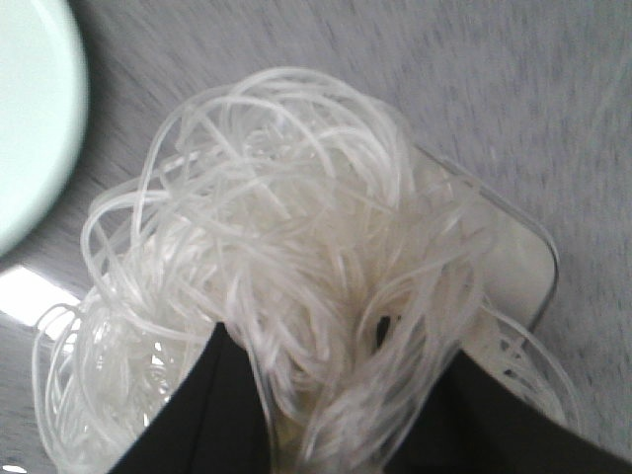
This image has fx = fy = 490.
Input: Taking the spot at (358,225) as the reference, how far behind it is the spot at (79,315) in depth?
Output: 9.8 centimetres
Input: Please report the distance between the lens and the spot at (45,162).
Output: 22.4 centimetres
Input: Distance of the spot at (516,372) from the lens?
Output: 24.1 centimetres
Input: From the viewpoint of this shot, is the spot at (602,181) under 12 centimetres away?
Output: no
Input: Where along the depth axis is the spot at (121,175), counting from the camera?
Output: 24.1 centimetres
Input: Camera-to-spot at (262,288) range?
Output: 11.1 centimetres
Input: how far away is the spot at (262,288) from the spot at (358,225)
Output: 3.2 centimetres
